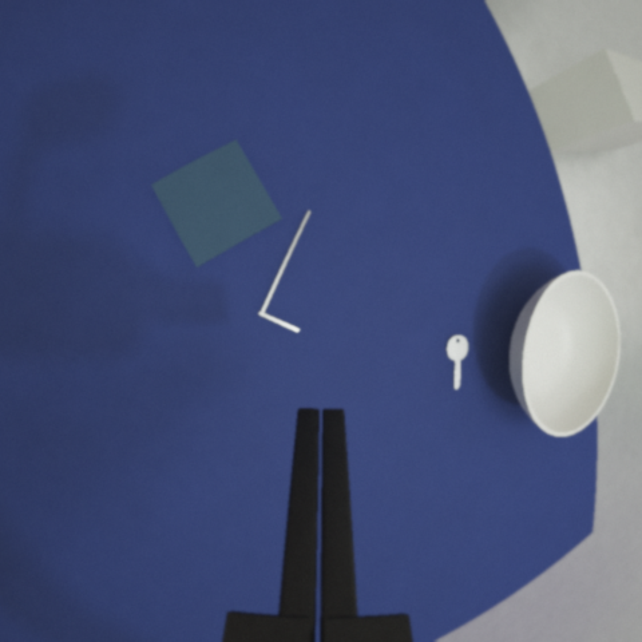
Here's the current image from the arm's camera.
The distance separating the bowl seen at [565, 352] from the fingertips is 30.4 cm.
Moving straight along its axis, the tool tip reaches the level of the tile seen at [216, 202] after 13.8 cm.
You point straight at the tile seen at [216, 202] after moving 7.3 cm left and 7.7 cm up.
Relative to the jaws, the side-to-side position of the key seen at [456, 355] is 10.9 cm right.
